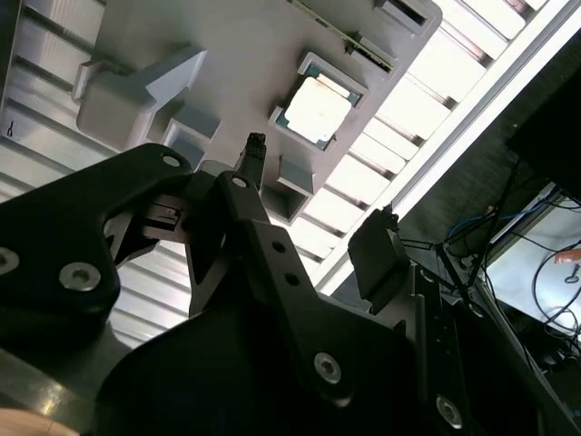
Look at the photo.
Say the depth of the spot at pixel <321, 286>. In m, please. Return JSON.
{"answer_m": 0.417}
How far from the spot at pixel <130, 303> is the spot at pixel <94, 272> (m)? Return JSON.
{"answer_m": 0.419}
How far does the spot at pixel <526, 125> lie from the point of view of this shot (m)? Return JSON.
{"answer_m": 1.158}
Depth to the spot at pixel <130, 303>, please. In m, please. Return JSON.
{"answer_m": 0.439}
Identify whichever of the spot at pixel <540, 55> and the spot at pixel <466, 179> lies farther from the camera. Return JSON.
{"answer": "spot at pixel <466, 179>"}
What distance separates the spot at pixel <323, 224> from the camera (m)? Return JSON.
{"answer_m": 0.376}
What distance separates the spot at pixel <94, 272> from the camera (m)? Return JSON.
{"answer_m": 0.063}
